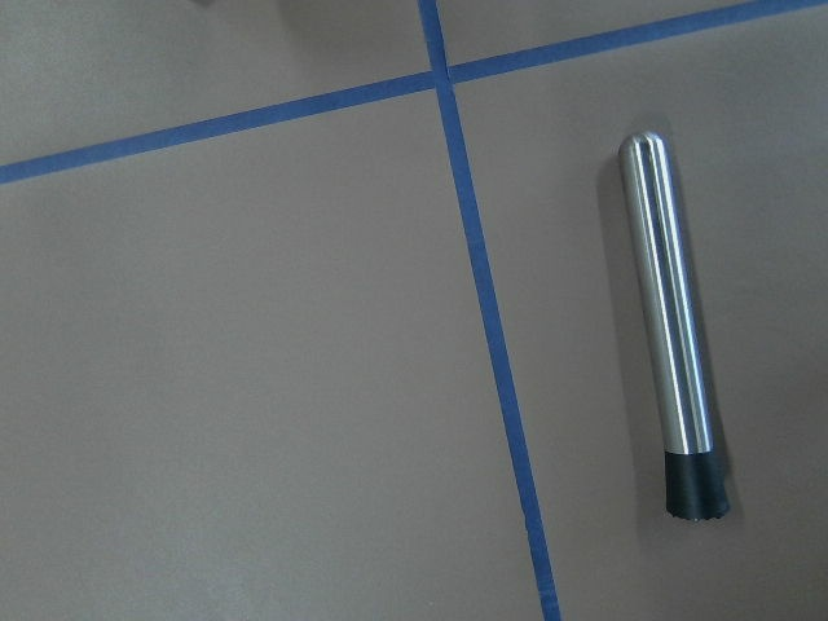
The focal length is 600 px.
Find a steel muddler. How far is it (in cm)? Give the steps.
Position in the image: (673, 324)
Opposite edges: (648, 132), (700, 519)
Span in pixels = √((700 − 648)² + (519 − 132)²) = 390 px
Physical span ≈ 21.1 cm
Depth = focal length × physical span ÷ span in pixels = 600 × 21.1 ÷ 390 = 32.5 cm
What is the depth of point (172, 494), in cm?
35.2
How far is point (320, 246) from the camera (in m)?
0.342
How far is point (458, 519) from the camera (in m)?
0.349
